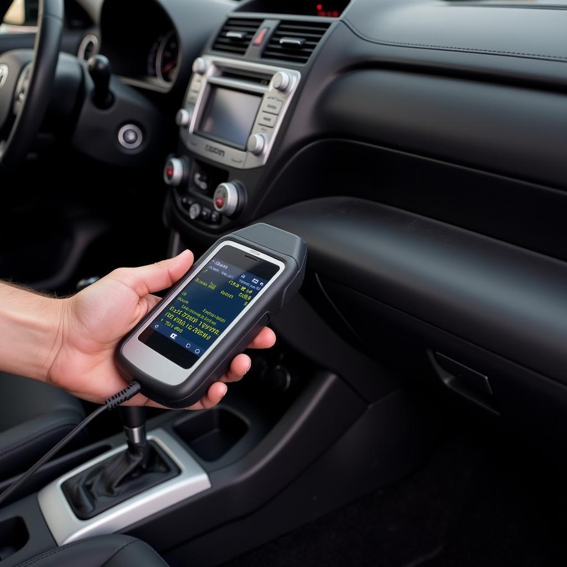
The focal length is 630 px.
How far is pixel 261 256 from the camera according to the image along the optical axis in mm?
816

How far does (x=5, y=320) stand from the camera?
825 mm

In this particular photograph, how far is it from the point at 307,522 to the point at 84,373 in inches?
26.1

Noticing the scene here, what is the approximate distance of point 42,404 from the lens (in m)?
1.01

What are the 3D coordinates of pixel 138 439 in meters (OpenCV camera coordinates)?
(-0.22, 0.24, 0.97)

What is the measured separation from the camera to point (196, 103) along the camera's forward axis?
1224 mm

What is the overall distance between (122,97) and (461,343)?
0.98 m

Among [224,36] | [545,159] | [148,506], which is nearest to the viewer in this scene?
[545,159]

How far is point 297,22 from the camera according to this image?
109 centimetres

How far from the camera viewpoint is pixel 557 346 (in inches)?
26.2

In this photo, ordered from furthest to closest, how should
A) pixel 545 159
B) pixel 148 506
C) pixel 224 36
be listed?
pixel 224 36, pixel 148 506, pixel 545 159

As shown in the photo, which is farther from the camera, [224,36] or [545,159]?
[224,36]

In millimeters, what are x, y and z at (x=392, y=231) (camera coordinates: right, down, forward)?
(157, -74, 905)

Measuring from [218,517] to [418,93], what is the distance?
752 millimetres

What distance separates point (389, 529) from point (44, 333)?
878 millimetres

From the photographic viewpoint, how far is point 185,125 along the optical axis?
1239 millimetres

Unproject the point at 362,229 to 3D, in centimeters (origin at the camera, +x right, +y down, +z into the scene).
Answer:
(12, -8, 93)

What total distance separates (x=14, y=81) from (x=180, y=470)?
3.05ft

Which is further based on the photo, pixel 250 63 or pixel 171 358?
pixel 250 63

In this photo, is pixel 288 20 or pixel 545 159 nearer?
pixel 545 159

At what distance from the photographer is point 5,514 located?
0.96 m

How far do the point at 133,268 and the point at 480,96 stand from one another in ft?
1.65

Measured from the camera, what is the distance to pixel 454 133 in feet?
2.68
